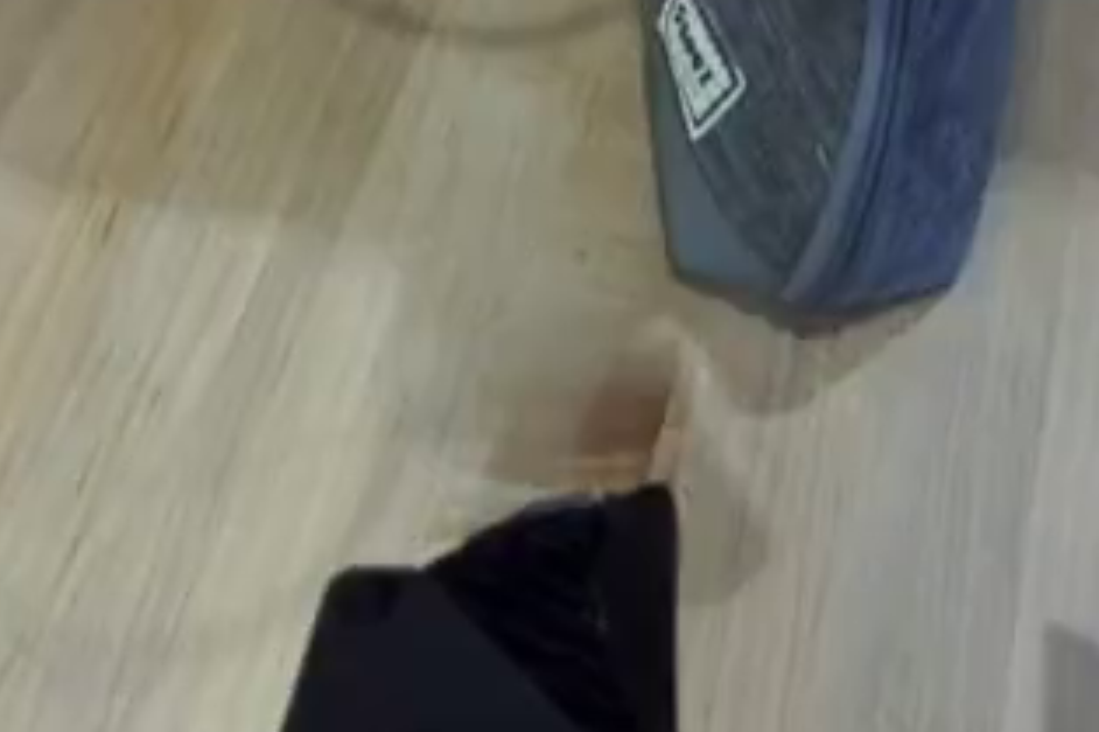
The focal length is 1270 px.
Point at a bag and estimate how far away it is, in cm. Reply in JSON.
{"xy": [817, 61], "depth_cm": 26.9}
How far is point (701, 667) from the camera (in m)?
0.285
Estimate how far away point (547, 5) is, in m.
0.356
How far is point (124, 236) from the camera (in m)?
0.316
